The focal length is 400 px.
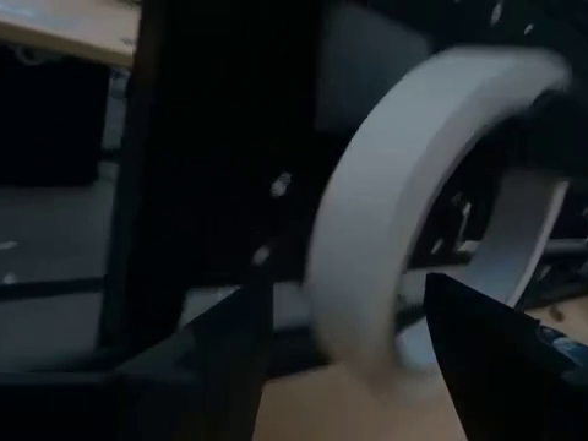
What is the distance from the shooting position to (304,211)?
0.569ft

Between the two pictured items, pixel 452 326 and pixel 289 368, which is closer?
pixel 452 326

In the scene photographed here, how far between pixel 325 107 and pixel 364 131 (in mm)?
57

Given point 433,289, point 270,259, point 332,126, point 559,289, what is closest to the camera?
point 433,289

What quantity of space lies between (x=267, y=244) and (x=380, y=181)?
10.0cm

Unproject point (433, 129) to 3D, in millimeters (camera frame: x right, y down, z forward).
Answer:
(27, -18, 75)

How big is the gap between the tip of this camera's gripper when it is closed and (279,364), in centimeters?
9.2

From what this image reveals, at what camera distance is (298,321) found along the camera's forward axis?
19.8 cm

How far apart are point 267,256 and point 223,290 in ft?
0.078

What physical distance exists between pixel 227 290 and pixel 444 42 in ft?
0.468

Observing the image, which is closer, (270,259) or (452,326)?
(452,326)

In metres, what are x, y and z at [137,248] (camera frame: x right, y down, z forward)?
(-0.055, 0.010, 0.142)

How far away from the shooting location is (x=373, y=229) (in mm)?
77

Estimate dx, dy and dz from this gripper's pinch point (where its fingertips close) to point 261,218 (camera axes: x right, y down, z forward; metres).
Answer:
(-0.028, -0.021, 0.054)

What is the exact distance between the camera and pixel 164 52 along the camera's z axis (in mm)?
117

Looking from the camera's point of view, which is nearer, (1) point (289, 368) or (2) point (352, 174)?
(2) point (352, 174)

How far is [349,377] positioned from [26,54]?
78.6cm

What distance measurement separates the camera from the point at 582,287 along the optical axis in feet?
1.303

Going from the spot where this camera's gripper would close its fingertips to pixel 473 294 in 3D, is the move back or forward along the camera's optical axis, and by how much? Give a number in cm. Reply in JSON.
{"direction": "back", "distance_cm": 2.1}

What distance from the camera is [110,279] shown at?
0.497 feet

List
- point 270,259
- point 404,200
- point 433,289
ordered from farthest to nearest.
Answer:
point 270,259 → point 433,289 → point 404,200

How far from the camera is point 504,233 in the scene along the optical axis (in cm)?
13.9

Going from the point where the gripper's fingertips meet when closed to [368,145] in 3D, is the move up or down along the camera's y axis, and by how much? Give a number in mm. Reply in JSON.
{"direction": "up", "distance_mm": 36}

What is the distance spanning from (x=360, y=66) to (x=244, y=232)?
0.077 meters

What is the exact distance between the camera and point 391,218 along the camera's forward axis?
75mm

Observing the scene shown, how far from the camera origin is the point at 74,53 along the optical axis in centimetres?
70.0

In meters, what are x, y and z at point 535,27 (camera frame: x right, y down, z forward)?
(0.127, -0.101, 0.201)
